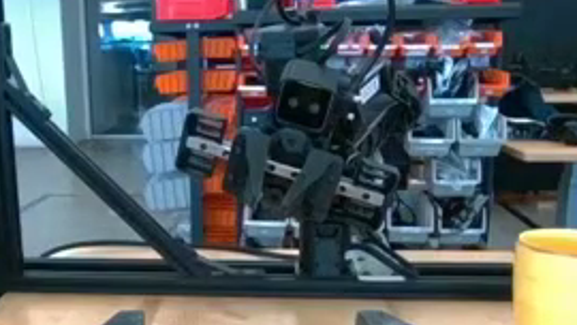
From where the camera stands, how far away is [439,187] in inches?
92.88

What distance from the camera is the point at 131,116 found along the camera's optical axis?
5.369 m

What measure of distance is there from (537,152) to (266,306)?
175.2 cm

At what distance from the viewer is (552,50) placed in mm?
4327

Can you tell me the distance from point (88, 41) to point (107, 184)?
4.860 m

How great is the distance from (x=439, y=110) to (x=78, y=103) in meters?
3.685

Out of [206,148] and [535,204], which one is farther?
[535,204]

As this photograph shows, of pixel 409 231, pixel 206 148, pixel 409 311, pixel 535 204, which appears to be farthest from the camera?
pixel 535 204

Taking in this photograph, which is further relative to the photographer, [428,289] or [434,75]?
[434,75]

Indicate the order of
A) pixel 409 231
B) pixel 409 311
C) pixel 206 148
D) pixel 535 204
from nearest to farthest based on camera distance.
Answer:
pixel 206 148
pixel 409 311
pixel 409 231
pixel 535 204

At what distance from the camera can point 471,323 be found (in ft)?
2.247

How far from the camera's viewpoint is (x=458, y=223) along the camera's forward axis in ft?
7.842

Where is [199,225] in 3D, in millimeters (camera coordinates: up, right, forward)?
(-250, -353, 2703)

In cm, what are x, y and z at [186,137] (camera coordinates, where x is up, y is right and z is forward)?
(2.1, -8.9, 59.9)

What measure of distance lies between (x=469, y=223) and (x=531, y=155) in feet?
0.953

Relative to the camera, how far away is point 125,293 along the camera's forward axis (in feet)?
2.433

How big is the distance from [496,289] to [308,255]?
7.73 inches

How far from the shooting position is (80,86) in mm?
5310

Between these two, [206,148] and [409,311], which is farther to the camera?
[409,311]

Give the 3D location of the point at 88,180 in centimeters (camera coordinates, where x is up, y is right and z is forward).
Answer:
(-2.0, -21.9, 73.8)

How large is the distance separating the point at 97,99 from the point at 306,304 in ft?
16.062

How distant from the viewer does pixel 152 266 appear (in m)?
0.779

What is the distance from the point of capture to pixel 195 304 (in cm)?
72.1
